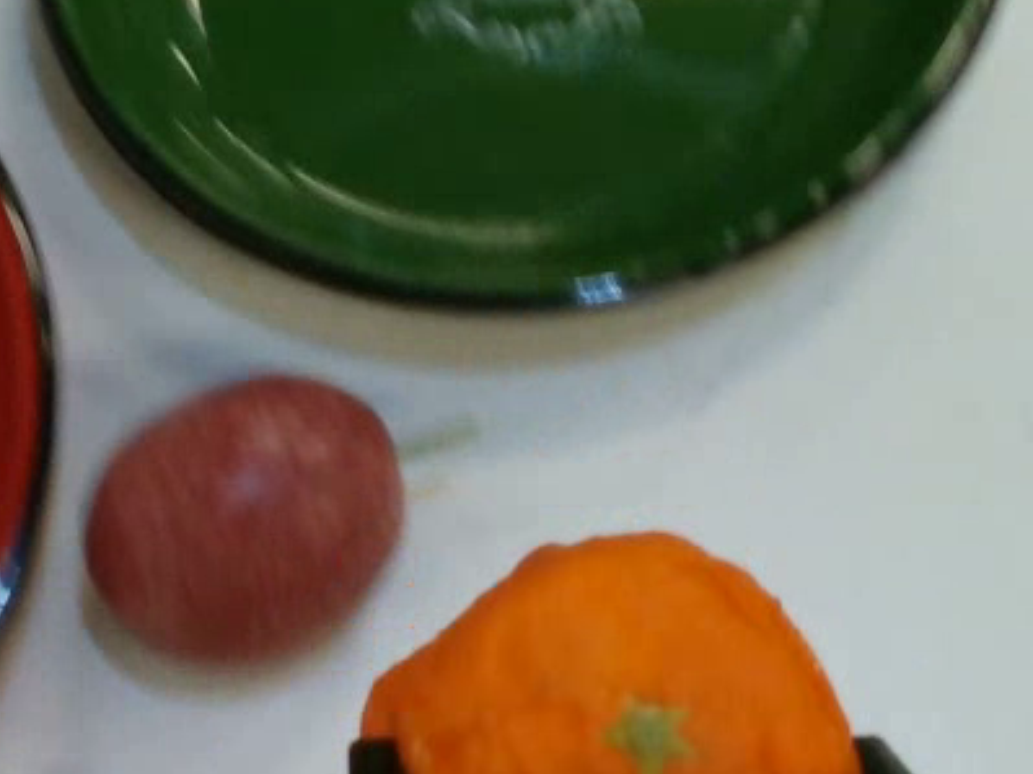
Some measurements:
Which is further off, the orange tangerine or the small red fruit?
The small red fruit

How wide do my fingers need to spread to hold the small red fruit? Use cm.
6.9 centimeters

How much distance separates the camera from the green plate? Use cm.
37.6 centimeters

